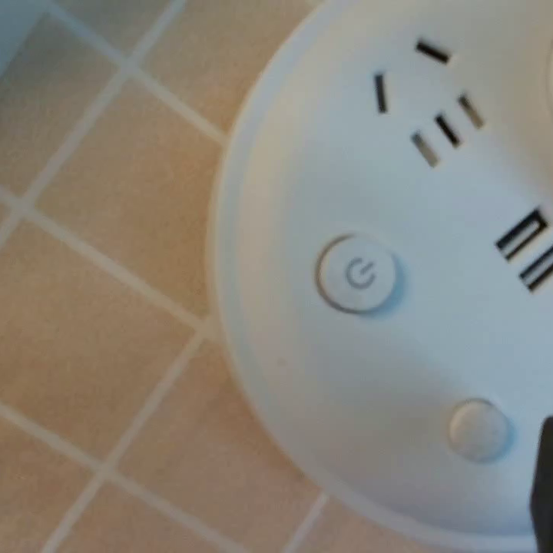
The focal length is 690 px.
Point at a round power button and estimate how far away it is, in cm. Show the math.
Pixel: (356, 269)
Opposite edges: (318, 269), (395, 279)
Size in the image = √((395 − 318)² + (279 − 269)²) = 78 px
Physical size ≈ 1.6 cm
Depth = focal length × physical size / size in the image = 690 × 1.6 / 78 = 14.2 cm
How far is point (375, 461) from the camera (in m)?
0.141
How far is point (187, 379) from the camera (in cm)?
16.0
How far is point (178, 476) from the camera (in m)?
0.161
